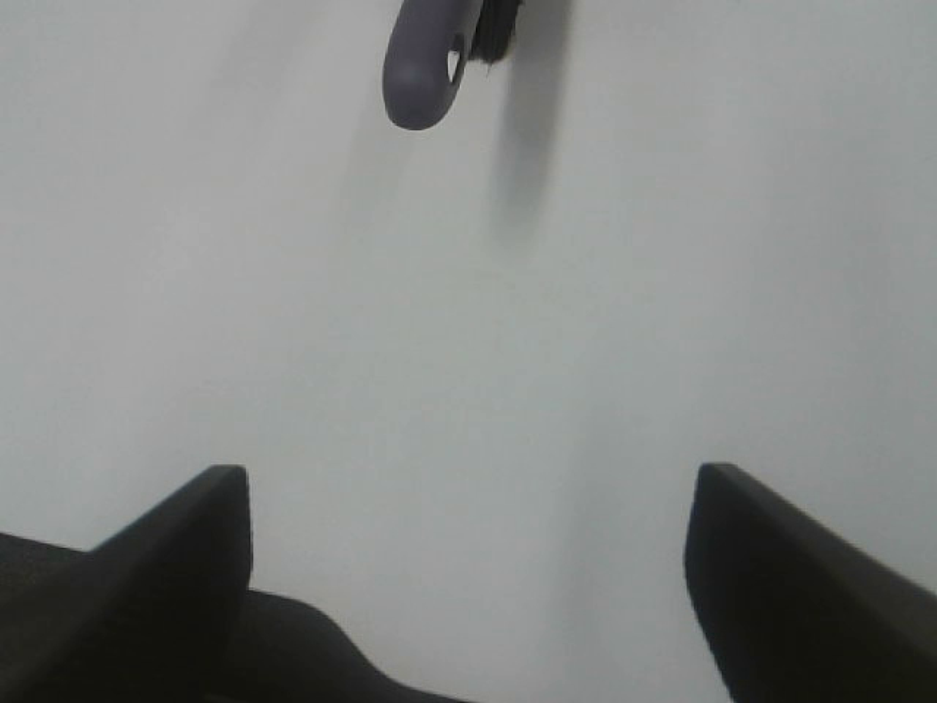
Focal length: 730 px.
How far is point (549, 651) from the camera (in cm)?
33.0
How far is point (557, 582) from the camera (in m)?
0.339
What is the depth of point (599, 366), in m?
0.370
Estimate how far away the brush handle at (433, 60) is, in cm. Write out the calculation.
Physical size ≈ 3.0 cm
Edge pixels: (389, 49), (464, 69)
Size in the image = √((464 − 389)² + (69 − 49)²) = 78 px
Depth = focal length × physical size ÷ size in the image = 730 × 3.0 ÷ 78 = 28.1 cm
